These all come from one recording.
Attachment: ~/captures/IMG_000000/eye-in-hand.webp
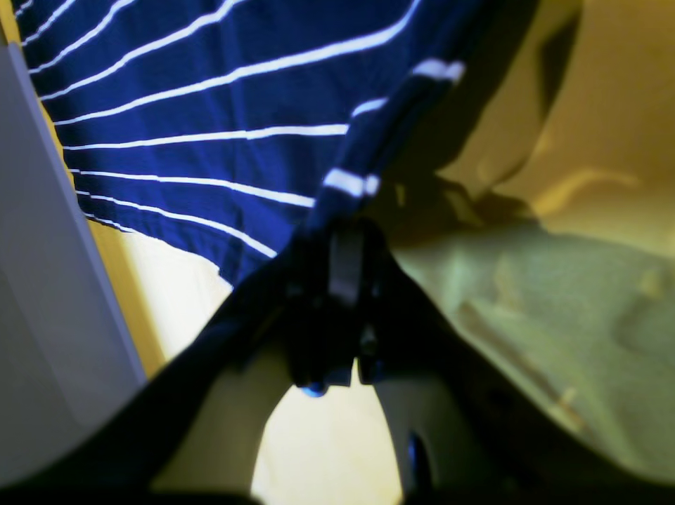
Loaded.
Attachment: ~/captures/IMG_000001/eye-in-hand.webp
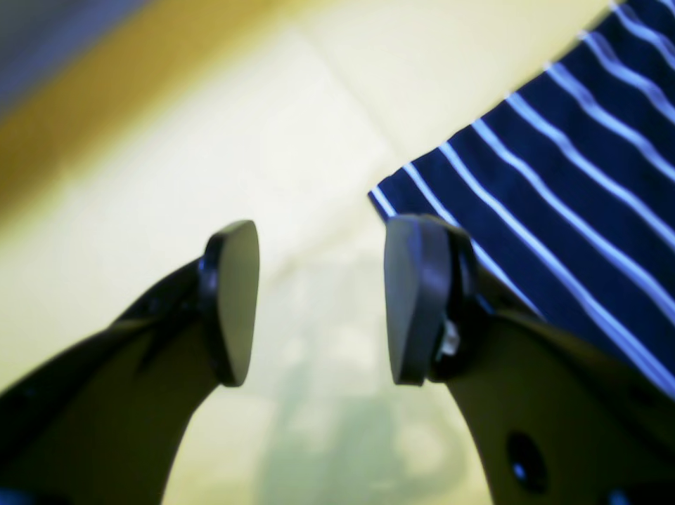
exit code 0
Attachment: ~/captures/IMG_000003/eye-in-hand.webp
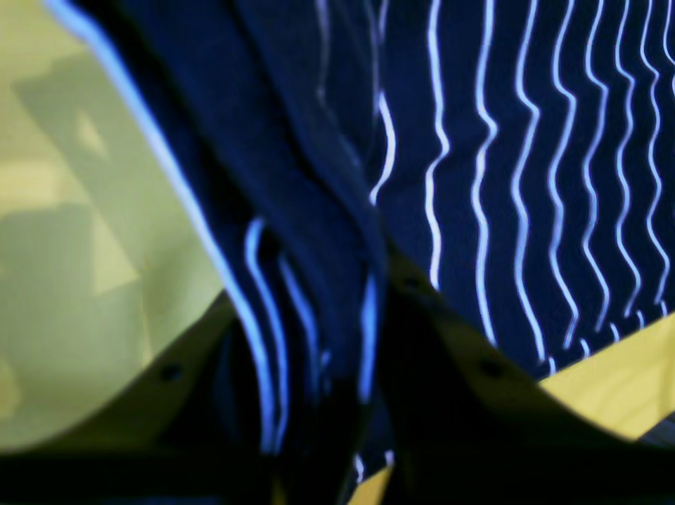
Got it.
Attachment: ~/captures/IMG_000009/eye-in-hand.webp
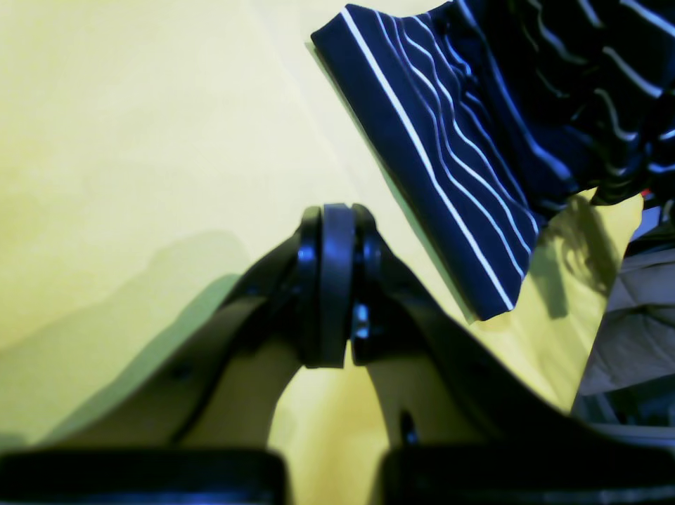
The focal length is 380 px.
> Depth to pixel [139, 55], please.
The depth is 15.5 cm.
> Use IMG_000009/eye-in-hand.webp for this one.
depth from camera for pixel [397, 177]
Looks like 23.2 cm.
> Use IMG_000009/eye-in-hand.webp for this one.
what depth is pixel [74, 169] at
I'd say 13.1 cm.
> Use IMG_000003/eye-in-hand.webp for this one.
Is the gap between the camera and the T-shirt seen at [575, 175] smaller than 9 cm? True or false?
False
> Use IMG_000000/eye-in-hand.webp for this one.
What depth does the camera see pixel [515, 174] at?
Looks like 11.7 cm.
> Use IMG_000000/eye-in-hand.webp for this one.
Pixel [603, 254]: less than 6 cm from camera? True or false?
False
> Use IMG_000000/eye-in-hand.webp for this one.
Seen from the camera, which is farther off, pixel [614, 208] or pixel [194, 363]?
Pixel [614, 208].
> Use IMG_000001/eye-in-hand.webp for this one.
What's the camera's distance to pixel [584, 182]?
22.5 cm.
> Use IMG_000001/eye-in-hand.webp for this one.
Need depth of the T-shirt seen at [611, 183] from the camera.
It's about 22.3 cm away.
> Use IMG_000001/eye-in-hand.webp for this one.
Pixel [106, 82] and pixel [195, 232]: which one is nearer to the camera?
Looks like pixel [195, 232].
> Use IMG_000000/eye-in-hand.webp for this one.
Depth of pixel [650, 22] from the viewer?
Close to 8.5 cm.
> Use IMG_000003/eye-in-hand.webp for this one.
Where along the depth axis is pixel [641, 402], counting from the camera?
I'd say 27.5 cm.
